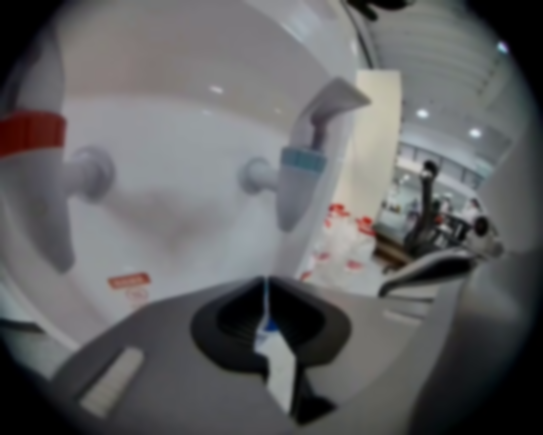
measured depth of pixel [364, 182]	0.88 m
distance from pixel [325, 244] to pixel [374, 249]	0.33 m
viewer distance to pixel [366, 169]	0.85 m
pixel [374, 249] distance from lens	0.67 m
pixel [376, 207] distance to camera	0.83 m
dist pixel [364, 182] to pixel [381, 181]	0.13 m
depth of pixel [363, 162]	0.86 m
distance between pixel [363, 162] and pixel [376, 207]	0.38 m
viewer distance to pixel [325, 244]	0.76 m
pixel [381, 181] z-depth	0.78 m
